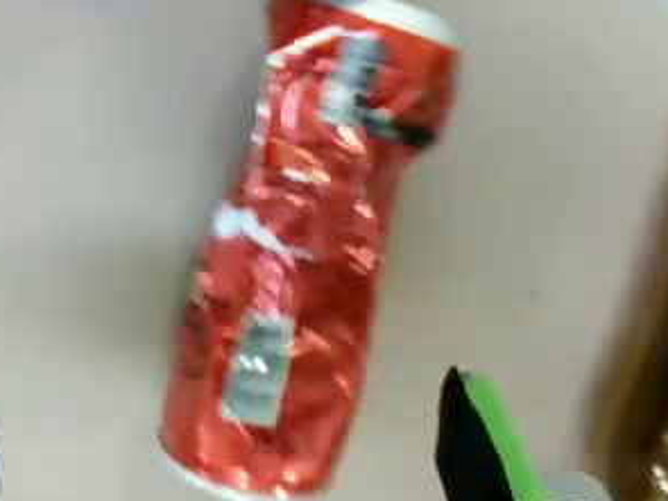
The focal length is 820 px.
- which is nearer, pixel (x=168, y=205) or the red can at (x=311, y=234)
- The closer one is the red can at (x=311, y=234).
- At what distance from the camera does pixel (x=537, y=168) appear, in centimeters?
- Roughly 24.4 centimeters.
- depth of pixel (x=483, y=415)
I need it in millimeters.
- It's 127 millimeters away.
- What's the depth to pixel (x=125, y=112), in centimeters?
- About 22.8 centimeters.
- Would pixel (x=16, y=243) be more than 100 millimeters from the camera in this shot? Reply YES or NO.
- YES
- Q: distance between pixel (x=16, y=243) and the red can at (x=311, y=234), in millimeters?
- They're about 97 millimeters apart.
